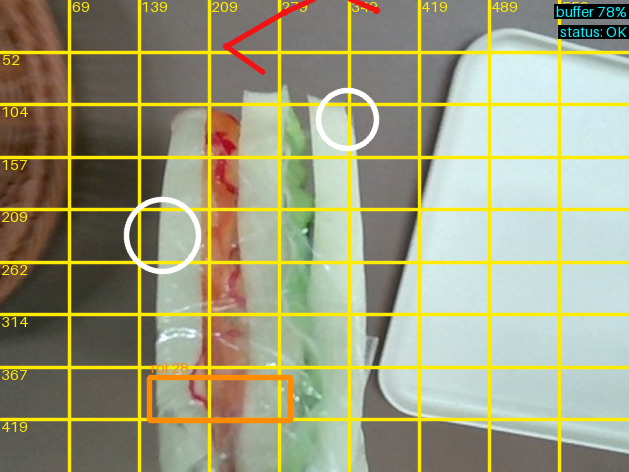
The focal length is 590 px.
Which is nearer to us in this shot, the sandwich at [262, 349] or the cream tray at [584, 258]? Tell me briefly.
I'd say the sandwich.

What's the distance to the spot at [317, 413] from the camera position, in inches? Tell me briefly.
Its depth is about 4.3 inches.

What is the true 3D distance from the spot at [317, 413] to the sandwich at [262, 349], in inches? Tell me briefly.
About 0.6 inches.

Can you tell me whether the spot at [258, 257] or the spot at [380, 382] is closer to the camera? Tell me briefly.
The spot at [258, 257], I think.

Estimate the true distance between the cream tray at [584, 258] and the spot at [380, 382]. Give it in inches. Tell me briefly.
They're about 6.5 inches apart.

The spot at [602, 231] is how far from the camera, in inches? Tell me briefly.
Roughly 15.4 inches from the viewpoint.

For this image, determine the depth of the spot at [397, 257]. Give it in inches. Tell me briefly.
The depth is 15.7 inches.

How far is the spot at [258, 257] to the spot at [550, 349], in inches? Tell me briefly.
About 13.9 inches, straight-line.

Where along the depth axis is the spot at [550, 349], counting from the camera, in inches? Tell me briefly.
The spot at [550, 349] sits about 16.2 inches away.

